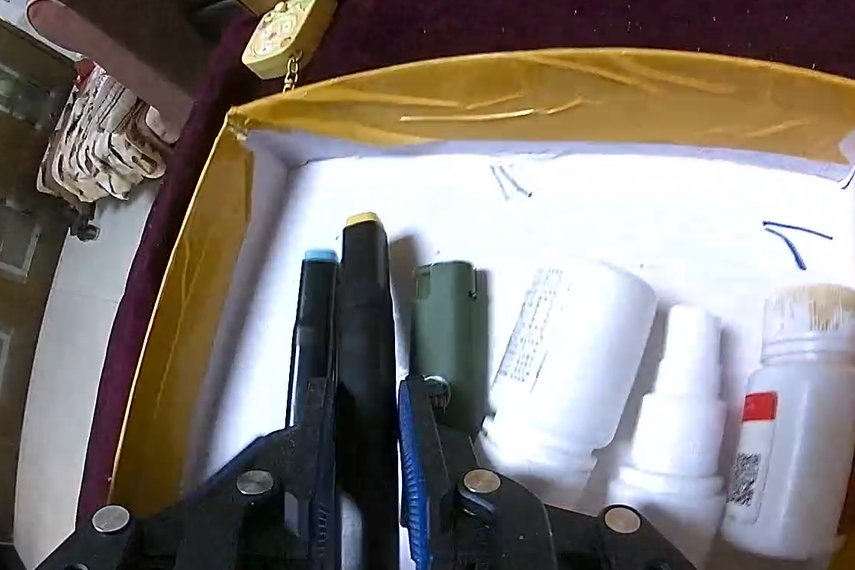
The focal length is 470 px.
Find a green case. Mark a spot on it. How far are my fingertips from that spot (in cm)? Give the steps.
Where the fingertips would meet: at (362, 404), depth ≈ 12.9 cm
Green case: at (451, 300), depth ≈ 13.3 cm
Forward = object depth - fingertip depth = 13.3 - 12.9 = 0.4 cm
Right of the fingertips ≈ 2.6 cm
Down from the fingertips ≈ -2.9 cm
Distance = sqrt(forward^2 + right^2 + down^2) = sqrt(0.4^2 + 2.6^2 + (-2.9)^2) = 3.9 cm
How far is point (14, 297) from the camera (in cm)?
235.7
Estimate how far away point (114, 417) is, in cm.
23.8
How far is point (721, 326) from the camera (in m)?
0.093
